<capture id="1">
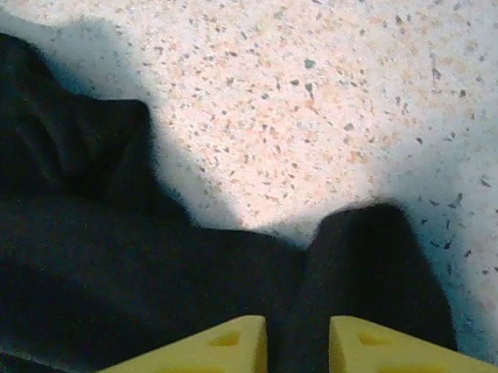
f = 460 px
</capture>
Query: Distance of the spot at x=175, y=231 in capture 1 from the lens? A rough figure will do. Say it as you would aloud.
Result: Nineteen centimetres
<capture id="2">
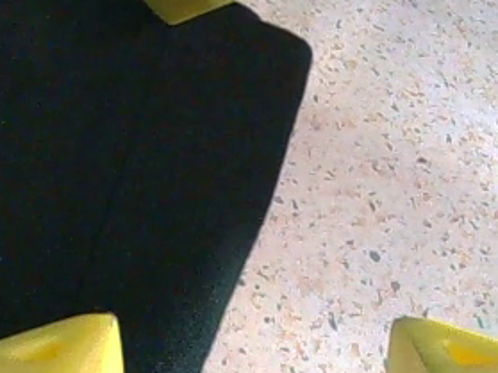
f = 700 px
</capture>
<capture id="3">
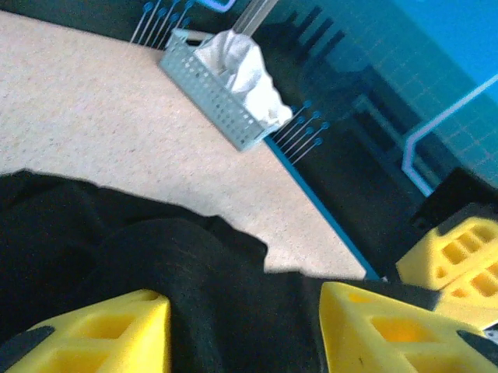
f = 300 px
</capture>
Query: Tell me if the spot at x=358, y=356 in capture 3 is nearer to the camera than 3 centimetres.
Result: No
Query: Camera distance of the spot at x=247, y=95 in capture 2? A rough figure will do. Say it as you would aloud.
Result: Twenty-one centimetres
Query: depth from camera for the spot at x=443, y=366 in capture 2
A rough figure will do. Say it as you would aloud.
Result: Eight centimetres
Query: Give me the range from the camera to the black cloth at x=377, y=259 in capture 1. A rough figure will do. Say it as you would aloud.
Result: Fourteen centimetres
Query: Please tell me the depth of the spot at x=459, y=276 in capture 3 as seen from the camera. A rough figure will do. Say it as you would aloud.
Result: Fifteen centimetres
